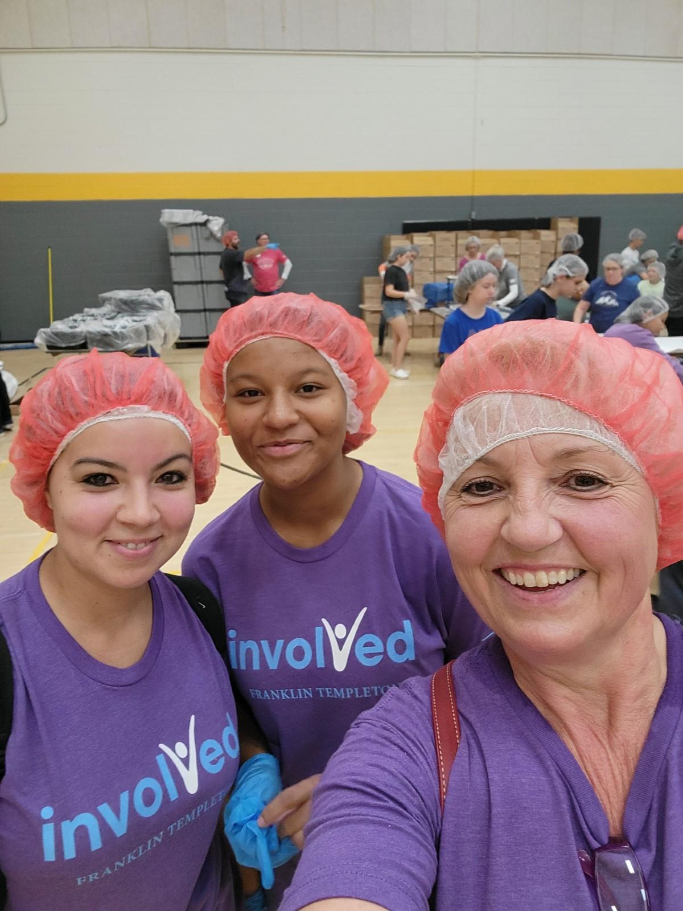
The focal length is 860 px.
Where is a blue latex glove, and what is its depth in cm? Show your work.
Position in the image: (249, 813)
Edges: (252, 756), (263, 887)
Size in pixels = √((263 - 252)² + (887 - 756)²) = 131 px
Physical size ≈ 18.0 cm
Depth = focal length × physical size / size in pixels = 860 × 18.0 / 131 = 118.2 cm
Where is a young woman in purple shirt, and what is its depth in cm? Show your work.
Position in the image: (315, 540)
Edges: (274, 900), (288, 294)
Size in pixels = √((288 - 274)² + (900 - 294)²) = 606 px
Physical size ≈ 86.6 cm
Depth = focal length × physical size / size in pixels = 860 × 86.6 / 606 = 122.9 cm
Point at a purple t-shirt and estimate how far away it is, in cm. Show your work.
Position in the image: (330, 613)
Edges: (246, 695), (429, 520)
Size in pixels = √((429 - 246)² + (695 - 520)²) = 253 px
Physical size ≈ 35.7 cm
Depth = focal length × physical size / size in pixels = 860 × 35.7 / 253 = 121.4 cm
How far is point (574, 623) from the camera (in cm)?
86.7
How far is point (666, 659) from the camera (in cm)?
93.2
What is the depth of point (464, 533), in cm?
90.9
